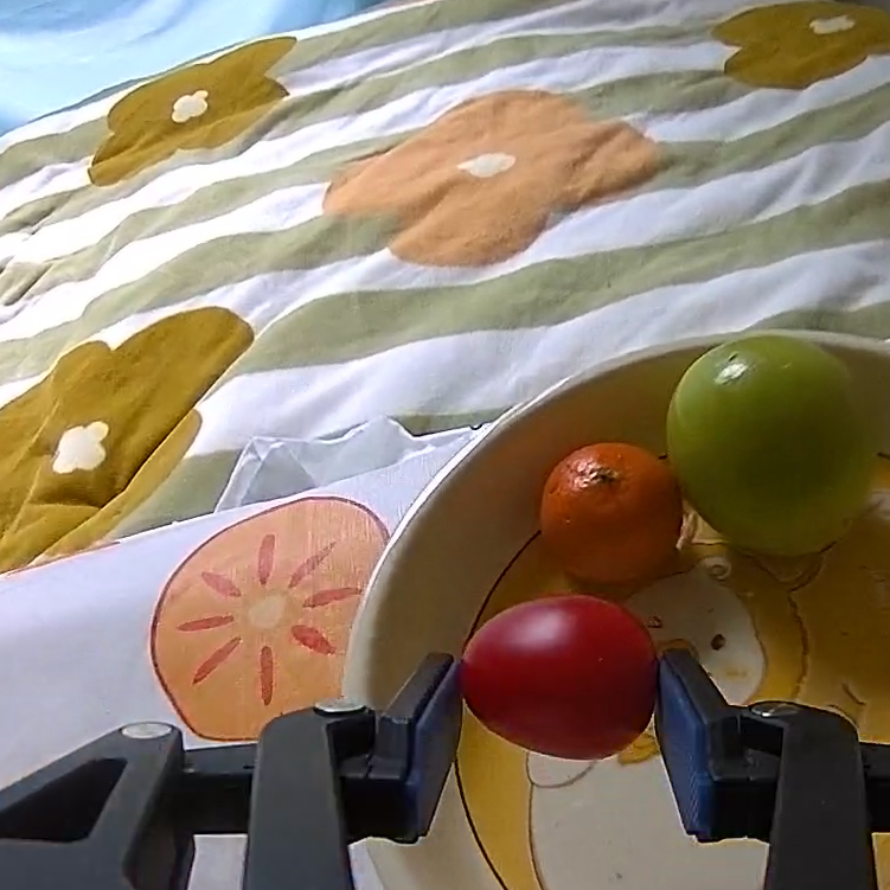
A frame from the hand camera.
Would cropping away the right half of the photo leave the green apple in it?
a: no
b: yes
a
Which way should a virtual pan shift the view, left or right, so that the green apple drifts toward the edge?
a: left
b: right
a
If this picture were rotated 90 degrees clockwise, which of the red cherry tomato seen at <558, 677> or the green apple would be further left?
a: the green apple
b: the red cherry tomato
b
Suppose a radar at the camera lens pinged once. Would the echo off the red cherry tomato seen at <558, 677> arrive after the echo off the green apple?
a: yes
b: no
b
Moving the green apple and the red cherry tomato seen at <558, 677> only sideways so that one eclipses the other as seen from the camera, which gets eclipsed, the red cherry tomato seen at <558, 677> or the green apple?
a: the red cherry tomato
b: the green apple
b
